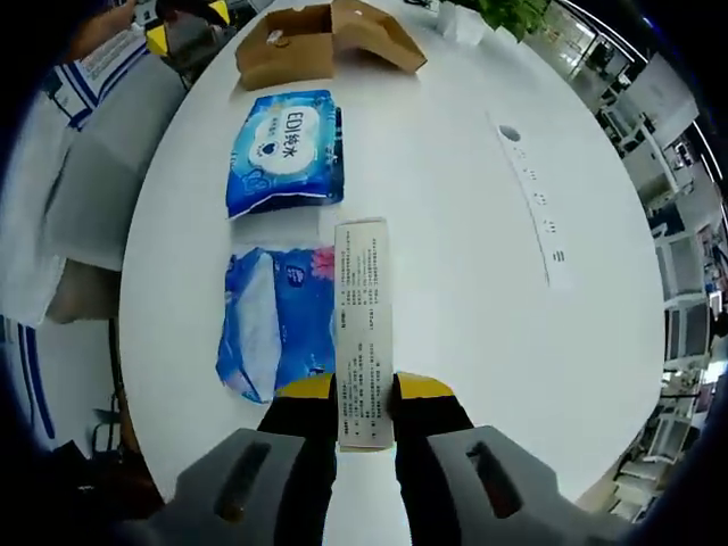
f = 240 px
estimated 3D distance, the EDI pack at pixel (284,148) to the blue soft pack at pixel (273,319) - 6.7 in
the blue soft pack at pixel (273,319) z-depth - 6.0 in
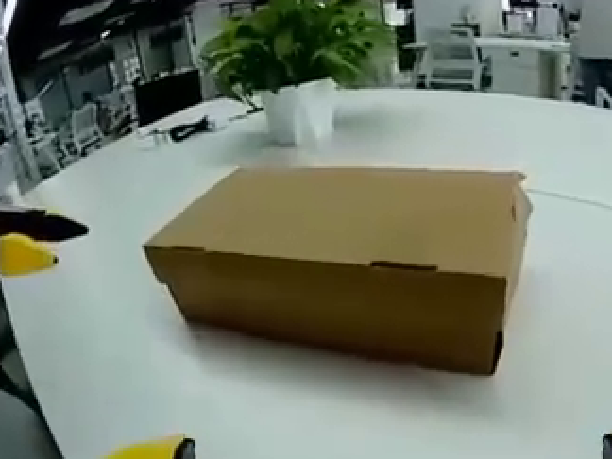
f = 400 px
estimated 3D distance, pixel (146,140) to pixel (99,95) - 215.8 in
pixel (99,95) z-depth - 221.6 in
